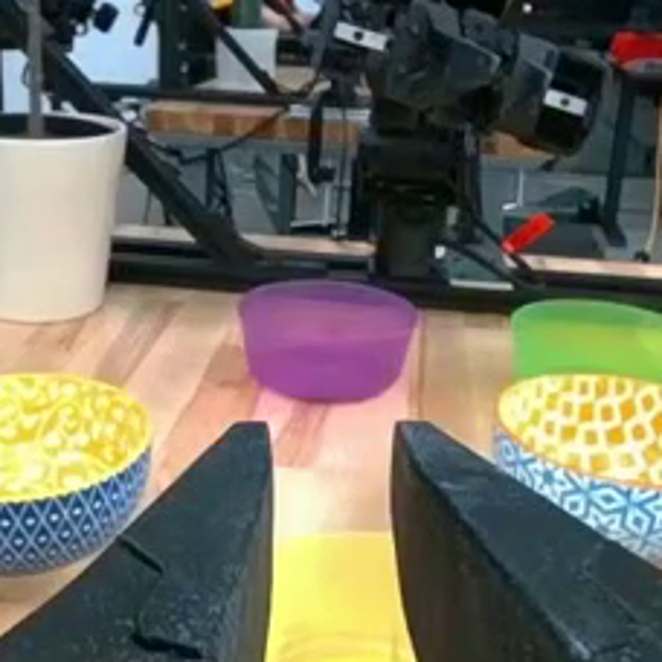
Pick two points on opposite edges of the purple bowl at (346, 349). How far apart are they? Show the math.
Physical size ≈ 10.5 cm
Opposite edges: (245, 341), (410, 341)
Size in the image = 410 − 245 = 165 px
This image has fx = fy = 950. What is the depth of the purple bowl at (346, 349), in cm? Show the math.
Depth = focal length × physical size / size in the image = 950 × 10.5 / 165 = 60.5 cm
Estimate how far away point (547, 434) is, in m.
0.500
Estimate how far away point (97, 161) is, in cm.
66.8
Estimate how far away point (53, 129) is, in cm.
71.4
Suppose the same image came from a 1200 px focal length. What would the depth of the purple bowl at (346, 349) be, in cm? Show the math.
Depth = focal length × physical size / size in the image = 1200 × 10.5 / 165 = 76.4 cm
